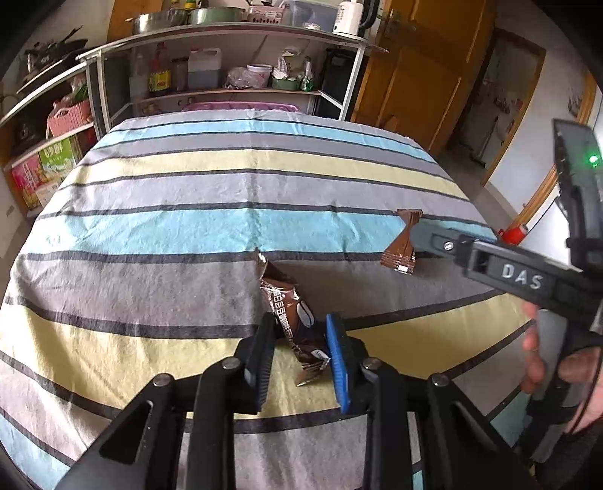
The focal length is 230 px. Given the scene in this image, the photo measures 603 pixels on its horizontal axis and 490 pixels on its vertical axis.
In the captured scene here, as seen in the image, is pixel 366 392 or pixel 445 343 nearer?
pixel 366 392

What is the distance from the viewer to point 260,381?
0.073 meters

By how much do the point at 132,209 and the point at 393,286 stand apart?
0.722ft

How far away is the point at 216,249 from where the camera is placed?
15.1cm

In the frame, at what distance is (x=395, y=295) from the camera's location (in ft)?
0.504

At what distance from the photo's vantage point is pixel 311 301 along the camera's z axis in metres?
0.140

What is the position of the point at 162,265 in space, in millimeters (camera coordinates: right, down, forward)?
(-89, 4, 135)

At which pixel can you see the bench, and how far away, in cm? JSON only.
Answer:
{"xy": [189, 196], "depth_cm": 17.8}

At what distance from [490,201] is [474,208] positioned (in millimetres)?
2183

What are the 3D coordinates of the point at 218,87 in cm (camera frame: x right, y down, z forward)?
(-37.7, -81.8, 83.2)

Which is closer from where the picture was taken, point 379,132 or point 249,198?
point 249,198

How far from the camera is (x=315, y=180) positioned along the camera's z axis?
0.220 metres

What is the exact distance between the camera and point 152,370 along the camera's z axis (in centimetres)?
9.6

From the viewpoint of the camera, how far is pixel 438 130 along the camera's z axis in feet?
3.722

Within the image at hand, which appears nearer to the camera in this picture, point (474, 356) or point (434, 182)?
point (474, 356)

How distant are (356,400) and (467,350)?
13.3cm

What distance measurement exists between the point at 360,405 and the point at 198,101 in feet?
4.073

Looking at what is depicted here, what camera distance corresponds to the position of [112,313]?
107mm
